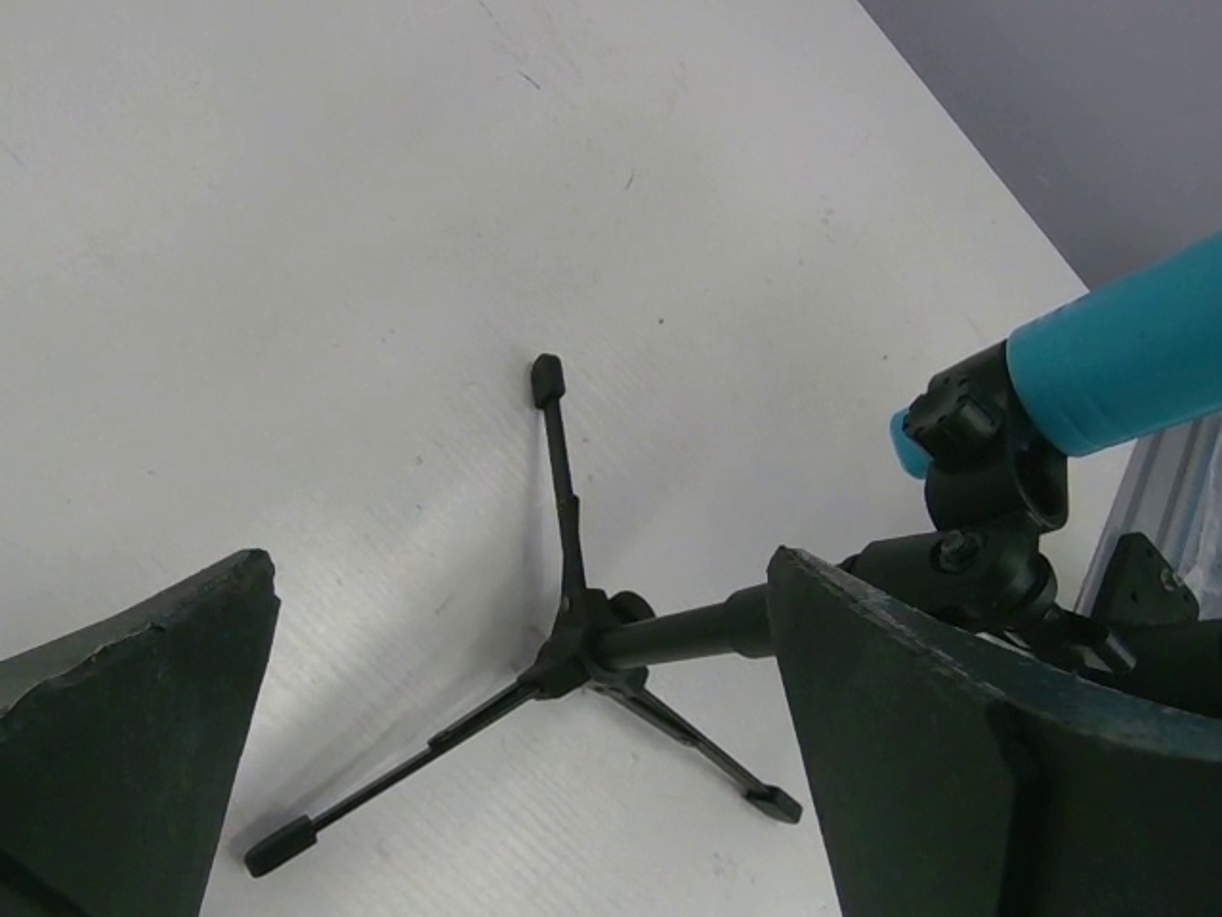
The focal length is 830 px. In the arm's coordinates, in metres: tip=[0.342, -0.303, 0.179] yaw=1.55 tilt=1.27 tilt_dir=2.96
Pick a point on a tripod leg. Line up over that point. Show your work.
Tripod leg: at (289, 839)
Where the gripper would land: (323, 666)
Offset right in the picture ≈ -0.008 m
Offset up in the picture ≈ -0.053 m
Picture right, in the arm's axes = (cos(yaw), sin(yaw)) = (cos(1.55), sin(1.55)) = (0.021, 1.000)
Picture up, in the arm's axes = (-sin(yaw), cos(yaw)) = (-1.000, 0.021)
Move = offset right × picture right + offset up × picture up = -0.008 × (0.021, 1.000) + (-0.053) × (-1.000, 0.021) = (0.053, -0.009) m
New position = tip + move = (0.342, -0.303) + (0.053, -0.009) = (0.395, -0.312) m
Distance to move = √(0.053² + (-0.009)²) = 0.054 m
Lined up to begin with (within 0.02 m)? 0.054 ≥ 0.02, so no
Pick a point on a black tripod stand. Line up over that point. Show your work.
Black tripod stand: at (566, 669)
Where the gripper would land: (323, 666)
Offset right in the picture ≈ 0.073 m
Offset up in the picture ≈ 0.000 m
Picture right, in the arm's axes = (cos(yaw), sin(yaw)) = (cos(1.55), sin(1.55)) = (0.021, 1.000)
Picture up, in the arm's axes = (-sin(yaw), cos(yaw)) = (-1.000, 0.021)
Move = offset right × picture right + offset up × picture up = 0.073 × (0.021, 1.000) + 0.000 × (-1.000, 0.021) = (0.002, 0.073) m
New position = tip + move = (0.342, -0.303) + (0.002, 0.073) = (0.344, -0.230) m
Distance to move = √(0.002² + 0.073²) = 0.073 m
Lined up to begin with (within 0.02 m)? 0.073 ≥ 0.02, so no
